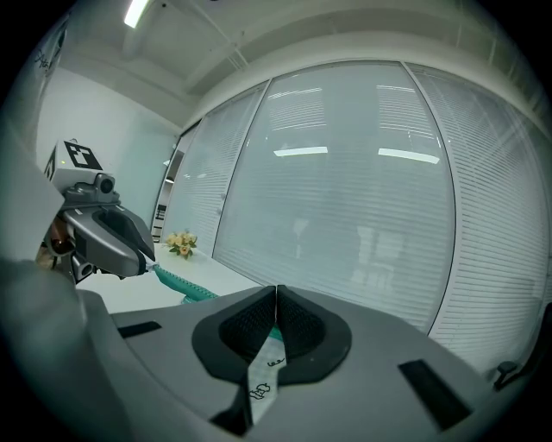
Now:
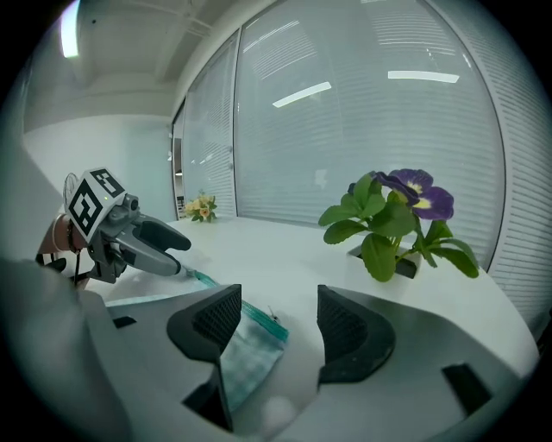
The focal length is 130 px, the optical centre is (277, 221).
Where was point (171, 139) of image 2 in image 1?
[173, 149]
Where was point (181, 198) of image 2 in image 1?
[163, 209]
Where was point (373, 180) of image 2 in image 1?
moved
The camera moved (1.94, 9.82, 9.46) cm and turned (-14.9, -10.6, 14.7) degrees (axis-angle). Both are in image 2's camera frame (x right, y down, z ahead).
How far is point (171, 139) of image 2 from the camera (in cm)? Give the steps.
Same point in image 1: (173, 149)
Lens distortion: too large to triangulate
Depth ≈ 163.0 cm
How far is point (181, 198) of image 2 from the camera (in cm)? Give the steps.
Same point in image 1: (163, 209)
Lens distortion: too large to triangulate
Depth ≈ 199.0 cm
